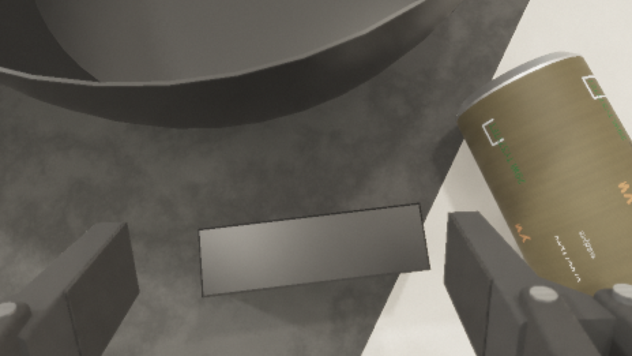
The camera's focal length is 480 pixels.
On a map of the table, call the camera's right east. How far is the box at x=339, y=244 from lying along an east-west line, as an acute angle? 7 deg
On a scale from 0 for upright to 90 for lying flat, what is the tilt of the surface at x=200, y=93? 1 deg
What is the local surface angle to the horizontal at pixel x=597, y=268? 37 deg
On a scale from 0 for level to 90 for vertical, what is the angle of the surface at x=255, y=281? 1 deg
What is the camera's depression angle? 78 deg
